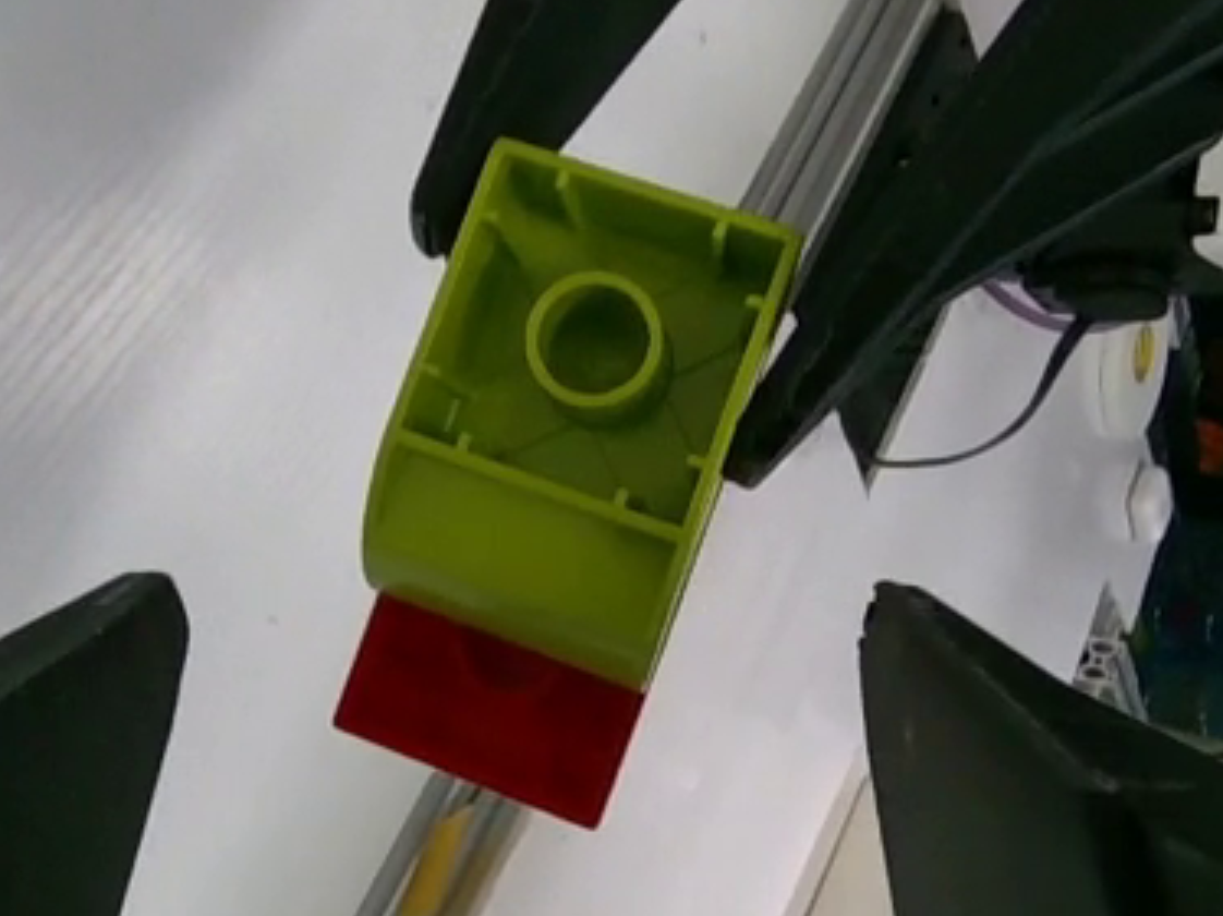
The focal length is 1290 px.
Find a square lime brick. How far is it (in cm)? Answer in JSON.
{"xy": [606, 309], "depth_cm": 12.6}
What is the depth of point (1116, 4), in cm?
10.4
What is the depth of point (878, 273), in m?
0.117
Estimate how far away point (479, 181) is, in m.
0.130
